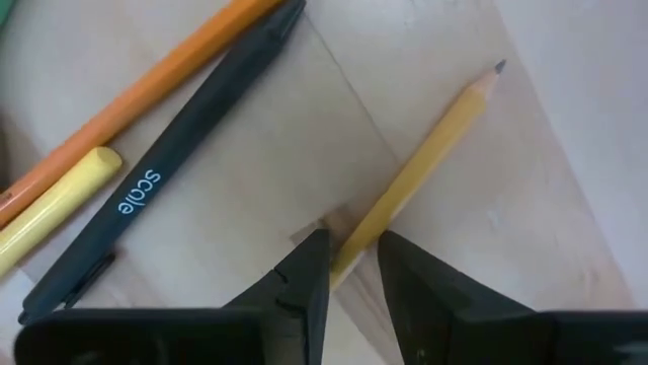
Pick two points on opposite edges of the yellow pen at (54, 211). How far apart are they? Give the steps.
Real size ≈ 1.0 cm
Endpoints: (41, 196), (63, 220)
Size in the image = √((63 − 41)² + (220 − 196)²) = 33 px
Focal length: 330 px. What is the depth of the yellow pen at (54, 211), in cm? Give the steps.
Depth = focal length × real size / size in the image = 330 × 1.0 / 33 = 10.0 cm
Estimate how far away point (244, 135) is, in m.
0.105
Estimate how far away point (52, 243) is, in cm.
11.8
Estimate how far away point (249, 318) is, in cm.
3.5
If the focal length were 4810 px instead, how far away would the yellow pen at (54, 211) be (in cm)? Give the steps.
Depth = focal length × real size / size in the image = 4810 × 1.0 / 33 = 145.8 cm
